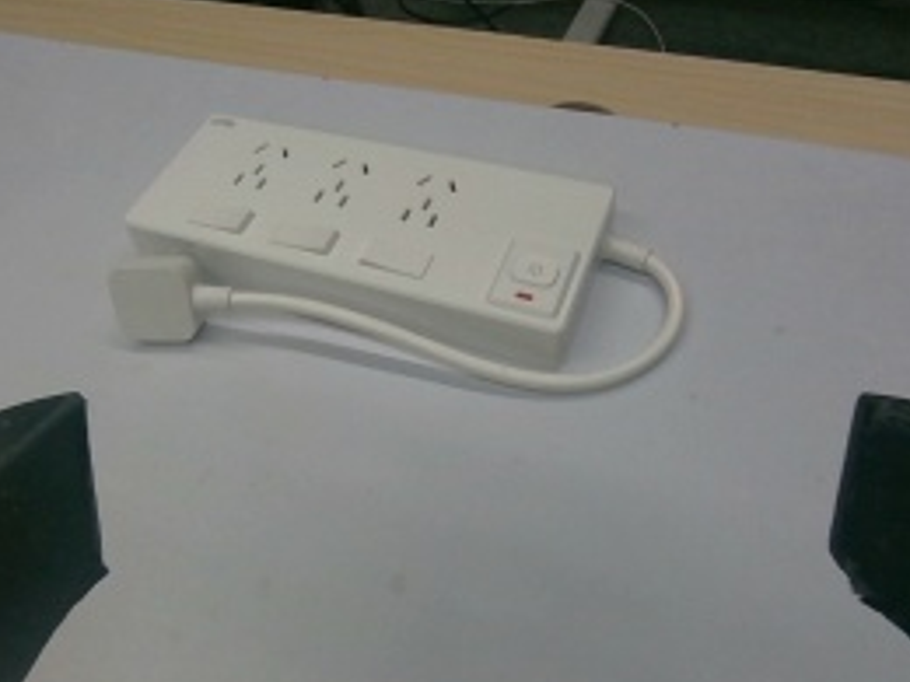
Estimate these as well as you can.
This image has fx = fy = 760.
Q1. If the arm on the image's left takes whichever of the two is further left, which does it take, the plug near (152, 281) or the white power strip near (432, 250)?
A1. the plug

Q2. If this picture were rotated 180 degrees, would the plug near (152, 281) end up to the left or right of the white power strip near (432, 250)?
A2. right

